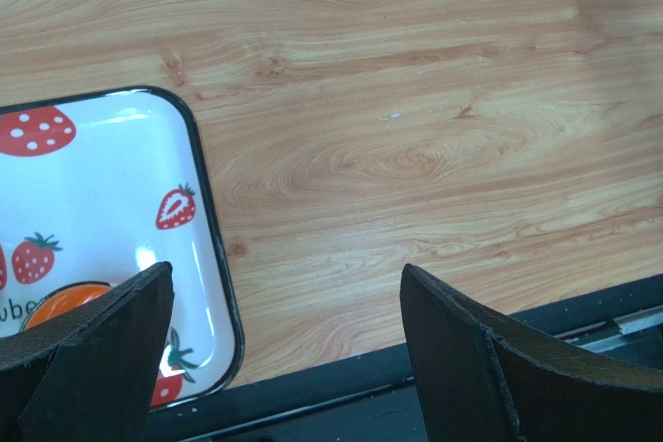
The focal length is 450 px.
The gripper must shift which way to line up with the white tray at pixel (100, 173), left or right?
left
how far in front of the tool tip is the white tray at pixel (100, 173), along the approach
19 cm
